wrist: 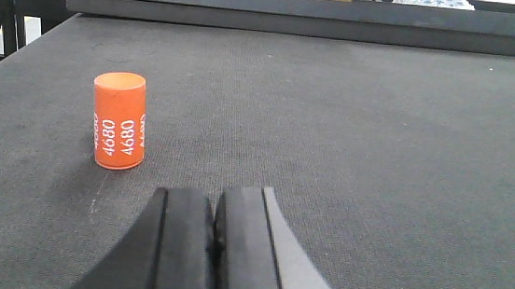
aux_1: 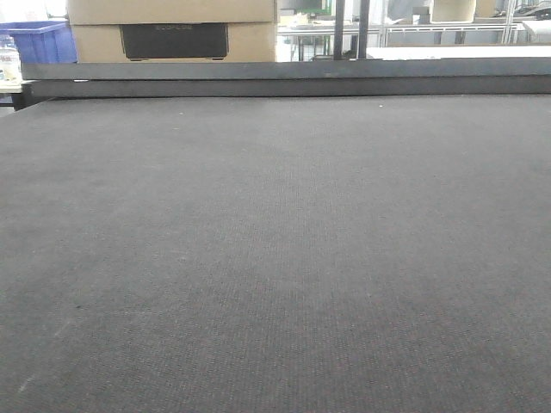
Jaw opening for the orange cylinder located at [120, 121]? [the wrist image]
4 cm

